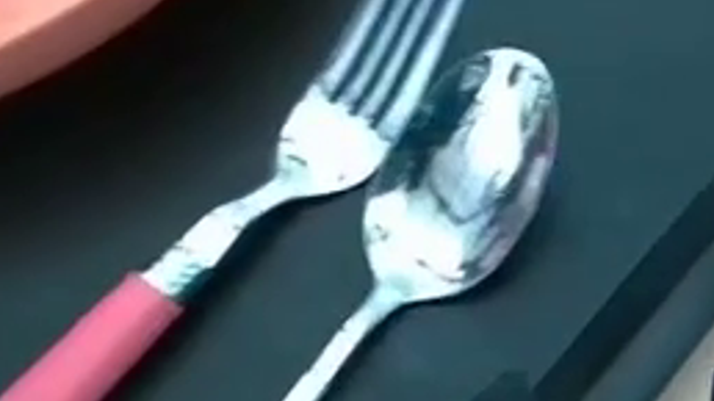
[INFO] the spot at x=676, y=117 distance from viewpoint: 7.6 in
[INFO] the spot at x=446, y=62 distance from viewpoint: 8.5 in
[INFO] the spot at x=1, y=217 distance from viewpoint: 8.8 in
[INFO] the spot at x=255, y=283 distance from viewpoint: 7.8 in
[INFO] the spot at x=640, y=109 distance from viewpoint: 7.8 in
[INFO] the spot at x=145, y=322 distance from viewpoint: 7.5 in
[INFO] range to the spot at x=225, y=178: 8.4 in
[INFO] Euclidean the spot at x=255, y=283–the spot at x=676, y=117: 3.9 in
